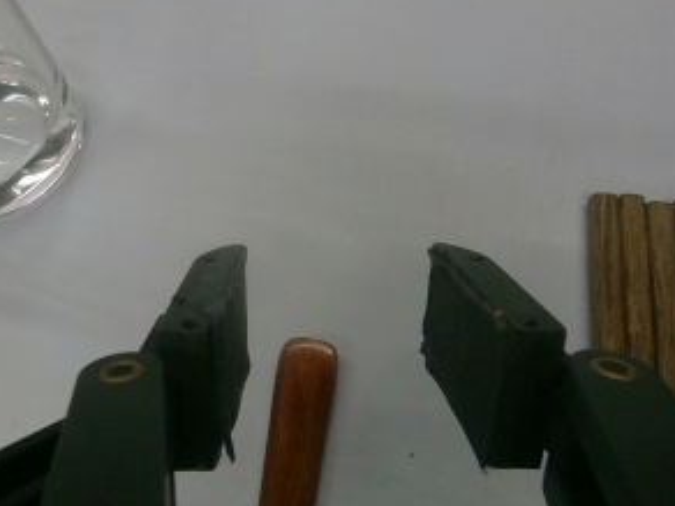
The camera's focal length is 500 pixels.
Depth of the spot at (618, 393) from the viewer?

6.6 cm

Next, the distance between the spot at (123, 283) and the spot at (285, 287).

5.1 cm

distance from camera to the spot at (507, 243)?

15.3 cm

I want to know how far the spot at (287, 414) is from the camera.

13.1 cm

